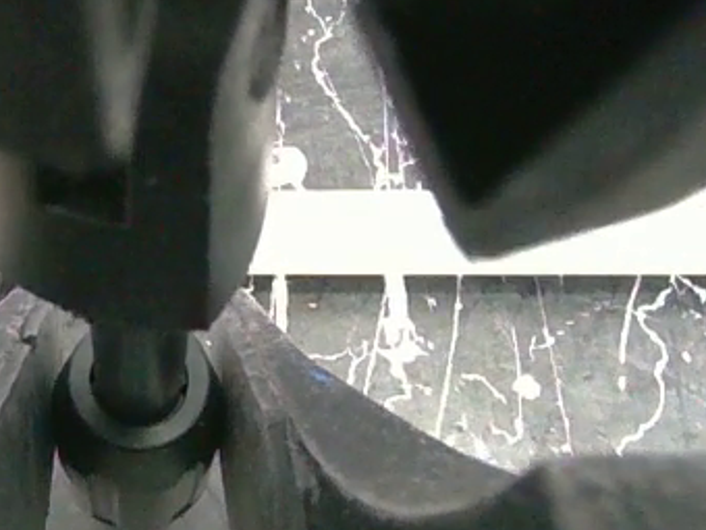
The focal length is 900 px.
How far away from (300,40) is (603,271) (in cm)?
12.9

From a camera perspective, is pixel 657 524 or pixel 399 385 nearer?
pixel 657 524

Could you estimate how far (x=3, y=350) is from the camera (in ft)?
0.340

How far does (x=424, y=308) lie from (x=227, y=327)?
0.561 ft

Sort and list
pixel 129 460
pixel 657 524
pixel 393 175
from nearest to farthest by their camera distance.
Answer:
pixel 657 524 → pixel 129 460 → pixel 393 175

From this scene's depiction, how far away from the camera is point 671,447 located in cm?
27.7

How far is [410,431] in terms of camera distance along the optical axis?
0.296 feet

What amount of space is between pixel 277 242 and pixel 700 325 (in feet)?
0.411

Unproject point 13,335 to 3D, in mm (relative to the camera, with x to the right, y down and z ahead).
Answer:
(-43, 9, 109)

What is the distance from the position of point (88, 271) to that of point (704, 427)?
232mm

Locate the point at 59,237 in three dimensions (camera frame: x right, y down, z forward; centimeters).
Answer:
(-2.8, -0.2, 8.3)

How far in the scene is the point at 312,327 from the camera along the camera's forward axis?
0.284 metres

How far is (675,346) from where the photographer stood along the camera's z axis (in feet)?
0.948

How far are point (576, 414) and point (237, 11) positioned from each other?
233 mm

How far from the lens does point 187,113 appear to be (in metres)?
0.071

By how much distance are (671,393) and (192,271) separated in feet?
0.735

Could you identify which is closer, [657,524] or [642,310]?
[657,524]

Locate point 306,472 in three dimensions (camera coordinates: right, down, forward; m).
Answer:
(-0.004, 0.017, 0.077)

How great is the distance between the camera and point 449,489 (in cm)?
7.3

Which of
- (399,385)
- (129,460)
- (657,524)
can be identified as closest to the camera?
(657,524)

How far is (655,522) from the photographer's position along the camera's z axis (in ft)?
0.120

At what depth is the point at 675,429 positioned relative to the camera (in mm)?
280

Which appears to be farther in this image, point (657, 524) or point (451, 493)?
point (451, 493)
